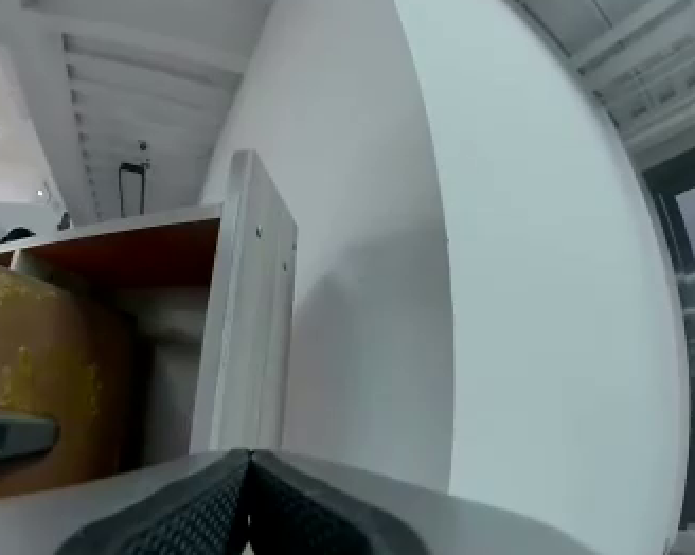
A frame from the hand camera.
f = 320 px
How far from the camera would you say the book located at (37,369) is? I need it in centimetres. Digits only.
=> 16.4
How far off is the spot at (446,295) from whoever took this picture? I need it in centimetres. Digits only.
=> 21.8
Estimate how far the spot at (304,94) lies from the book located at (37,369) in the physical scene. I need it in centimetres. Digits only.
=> 60.7
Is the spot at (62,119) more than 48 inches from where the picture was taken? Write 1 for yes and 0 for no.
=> 1
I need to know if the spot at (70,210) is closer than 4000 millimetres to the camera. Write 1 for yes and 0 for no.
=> 1
